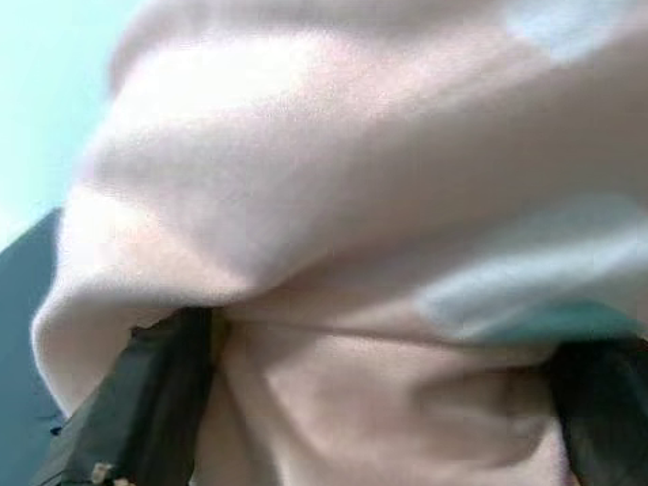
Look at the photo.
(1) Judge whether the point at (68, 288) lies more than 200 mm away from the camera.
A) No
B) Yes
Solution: A
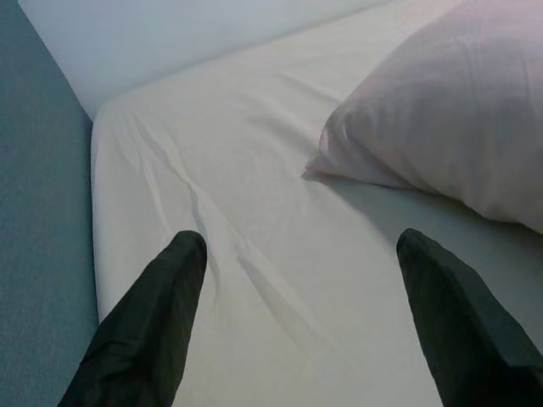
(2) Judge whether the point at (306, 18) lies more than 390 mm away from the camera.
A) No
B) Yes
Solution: B
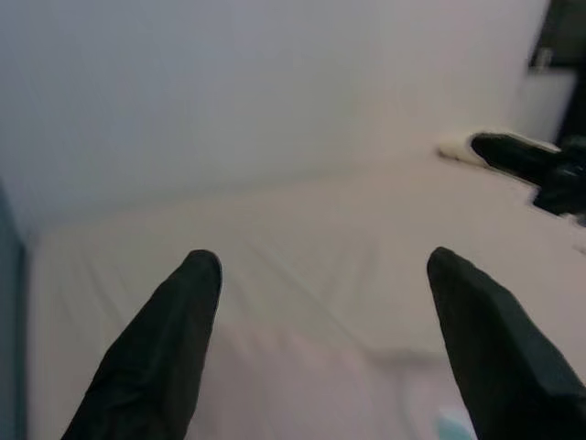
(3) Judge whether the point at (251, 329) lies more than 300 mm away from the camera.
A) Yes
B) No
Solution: A
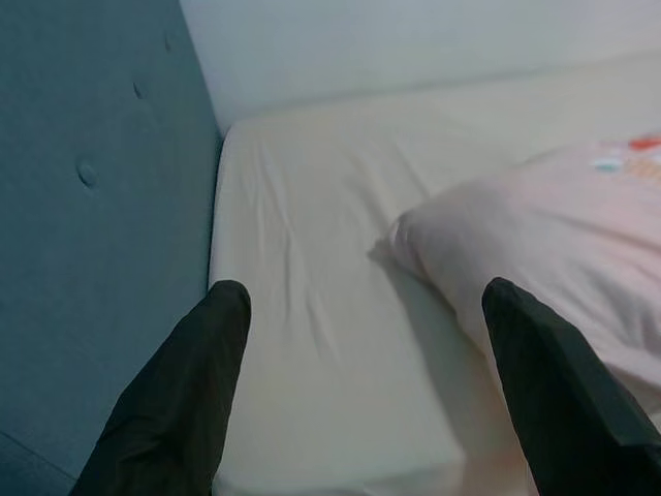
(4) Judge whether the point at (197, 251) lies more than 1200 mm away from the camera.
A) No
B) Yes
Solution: A
